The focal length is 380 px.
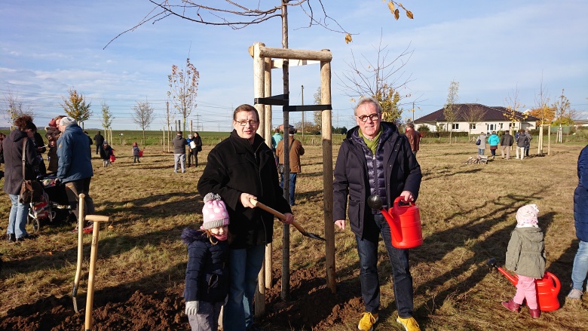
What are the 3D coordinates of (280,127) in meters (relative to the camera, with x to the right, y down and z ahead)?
(-0.33, -0.96, 9.45)

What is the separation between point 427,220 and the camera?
24.8ft

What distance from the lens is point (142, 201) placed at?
943 cm

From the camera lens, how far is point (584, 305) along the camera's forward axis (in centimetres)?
392

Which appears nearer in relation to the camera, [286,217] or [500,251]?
[286,217]

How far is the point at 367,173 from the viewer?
328cm

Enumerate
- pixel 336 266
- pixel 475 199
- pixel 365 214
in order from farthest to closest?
1. pixel 475 199
2. pixel 336 266
3. pixel 365 214

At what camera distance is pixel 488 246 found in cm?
596

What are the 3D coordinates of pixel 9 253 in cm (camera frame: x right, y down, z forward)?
(-410, 127, 546)

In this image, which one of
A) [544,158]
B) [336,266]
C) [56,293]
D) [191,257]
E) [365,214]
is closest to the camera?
[191,257]

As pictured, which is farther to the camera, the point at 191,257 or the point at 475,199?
the point at 475,199

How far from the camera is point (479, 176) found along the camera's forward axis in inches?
540

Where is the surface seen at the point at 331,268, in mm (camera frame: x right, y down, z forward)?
(397, 1091, 4035)

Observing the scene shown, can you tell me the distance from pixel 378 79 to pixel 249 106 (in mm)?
6235

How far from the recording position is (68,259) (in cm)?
530

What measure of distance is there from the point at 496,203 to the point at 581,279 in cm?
553

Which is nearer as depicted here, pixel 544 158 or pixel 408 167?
pixel 408 167

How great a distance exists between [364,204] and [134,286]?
2.92 m

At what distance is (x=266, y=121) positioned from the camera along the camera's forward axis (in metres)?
3.65

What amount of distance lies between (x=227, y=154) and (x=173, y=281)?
2363 mm

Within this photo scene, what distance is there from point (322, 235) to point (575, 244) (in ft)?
13.1

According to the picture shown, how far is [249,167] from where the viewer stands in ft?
9.69

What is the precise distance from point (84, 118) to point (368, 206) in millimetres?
35992
